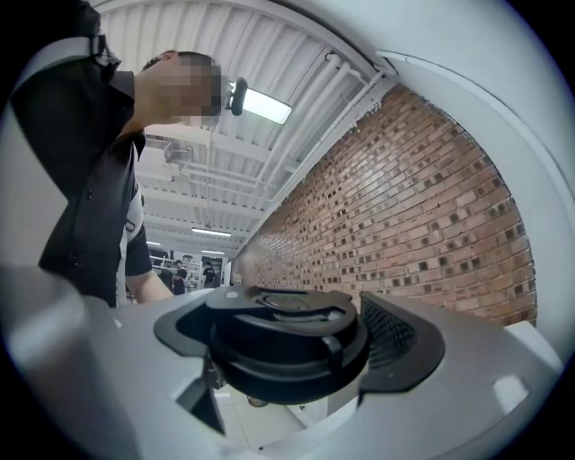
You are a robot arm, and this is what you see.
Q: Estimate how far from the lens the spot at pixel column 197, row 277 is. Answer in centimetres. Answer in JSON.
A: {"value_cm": 504}
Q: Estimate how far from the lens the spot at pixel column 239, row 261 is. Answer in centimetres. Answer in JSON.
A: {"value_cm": 506}
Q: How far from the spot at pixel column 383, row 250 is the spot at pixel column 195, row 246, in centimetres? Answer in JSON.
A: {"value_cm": 572}
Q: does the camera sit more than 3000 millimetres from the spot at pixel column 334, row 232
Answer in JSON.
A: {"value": false}
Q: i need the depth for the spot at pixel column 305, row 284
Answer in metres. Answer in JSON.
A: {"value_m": 1.38}
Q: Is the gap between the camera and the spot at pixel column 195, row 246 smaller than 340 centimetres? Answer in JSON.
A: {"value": false}
